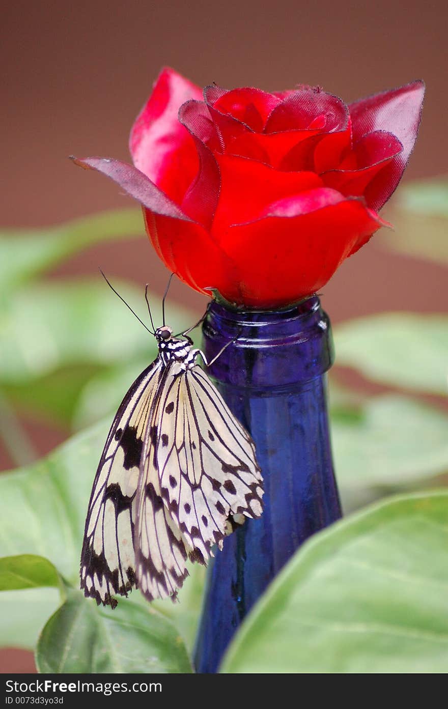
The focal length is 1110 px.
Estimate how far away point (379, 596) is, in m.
0.249
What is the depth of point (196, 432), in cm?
29.5
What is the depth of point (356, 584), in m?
0.248
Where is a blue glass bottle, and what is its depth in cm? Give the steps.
Position in the image: (282, 447)
Edges: (214, 671), (290, 308)
Apparent span = sqrt((290 - 214)^2 + (671 - 308)^2) = 371 px
Real span: about 9.9 cm
Distance = focal length * real span / apparent span = 1110 * 9.9 / 371 = 29.6 cm
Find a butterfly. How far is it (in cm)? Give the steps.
Position in the image: (168, 478)
Edges: (114, 605), (191, 328)
Apparent span = sqrt((191 - 114)^2 + (605 - 328)^2) = 288 px
Real span: about 7.5 cm
Distance = focal length * real span / apparent span = 1110 * 7.5 / 288 = 28.9 cm
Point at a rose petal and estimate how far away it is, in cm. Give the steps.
Position in the image: (295, 252)
Edges: (220, 290), (375, 215)
Apparent span = sqrt((375 - 220)^2 + (290 - 215)^2) = 172 px
Real span: about 3.9 cm
Distance = focal length * real span / apparent span = 1110 * 3.9 / 172 = 25.2 cm
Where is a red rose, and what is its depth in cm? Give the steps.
Position in the image: (263, 182)
Edges: (82, 165), (406, 162)
Apparent span = sqrt((406 - 82)^2 + (165 - 162)^2) = 324 px
Real span: about 7.5 cm
Distance = focal length * real span / apparent span = 1110 * 7.5 / 324 = 25.7 cm
